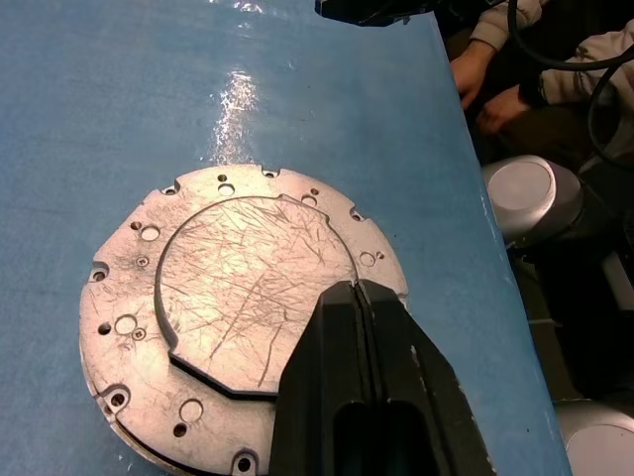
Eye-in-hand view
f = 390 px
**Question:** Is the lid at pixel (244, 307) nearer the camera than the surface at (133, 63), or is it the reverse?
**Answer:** The lid at pixel (244, 307).

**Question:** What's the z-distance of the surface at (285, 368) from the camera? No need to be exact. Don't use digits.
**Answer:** Eight centimetres.

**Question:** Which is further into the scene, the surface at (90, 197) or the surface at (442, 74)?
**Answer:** The surface at (442, 74).

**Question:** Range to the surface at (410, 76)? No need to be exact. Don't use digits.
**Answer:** Twenty-four centimetres.

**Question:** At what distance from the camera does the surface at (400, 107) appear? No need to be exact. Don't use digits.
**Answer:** Twenty-three centimetres.

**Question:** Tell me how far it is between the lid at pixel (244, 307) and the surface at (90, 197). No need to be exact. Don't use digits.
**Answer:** Ten centimetres.

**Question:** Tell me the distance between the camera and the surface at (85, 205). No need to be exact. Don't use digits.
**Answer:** Sixteen centimetres.

